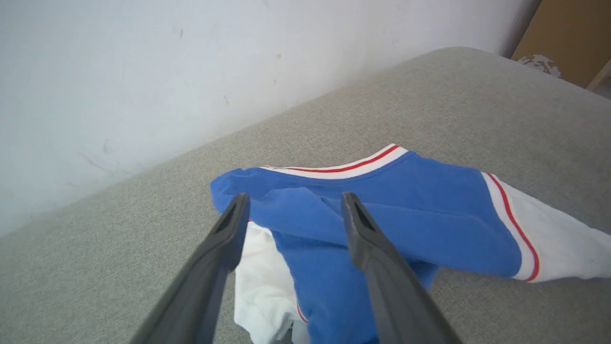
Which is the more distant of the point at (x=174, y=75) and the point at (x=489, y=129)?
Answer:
the point at (x=174, y=75)
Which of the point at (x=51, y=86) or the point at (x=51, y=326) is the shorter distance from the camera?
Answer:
the point at (x=51, y=326)
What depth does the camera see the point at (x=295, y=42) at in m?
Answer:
0.438 m
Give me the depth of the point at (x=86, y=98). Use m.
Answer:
0.331 m
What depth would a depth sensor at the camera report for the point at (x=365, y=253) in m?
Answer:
0.078 m
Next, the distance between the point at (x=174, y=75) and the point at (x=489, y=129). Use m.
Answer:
0.477 m
